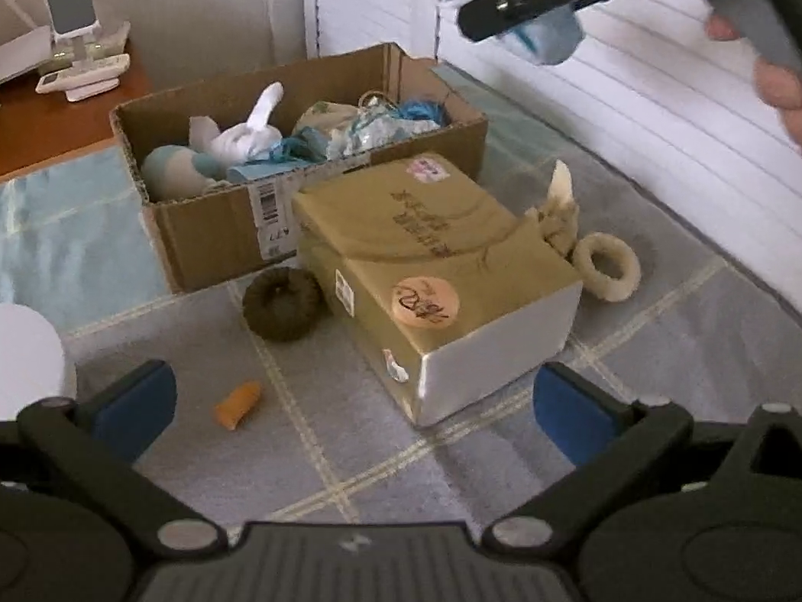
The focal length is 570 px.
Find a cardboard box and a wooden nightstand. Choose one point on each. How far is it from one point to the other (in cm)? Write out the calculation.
Cardboard box: pixel (223, 234), depth ≈ 31.7 cm
Wooden nightstand: pixel (32, 131), depth ≈ 62.2 cm
Gap in the image plane ≈ 35.3 cm
Depth gap = 62.2 - 31.7 = 30.5 cm
Straight-line distance = √(gap in the image plane² + depth gap²) = √(35.3² + 30.5²) = 46.7 cm
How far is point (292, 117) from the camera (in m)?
0.442
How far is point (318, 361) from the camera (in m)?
0.294
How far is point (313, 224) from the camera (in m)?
0.297
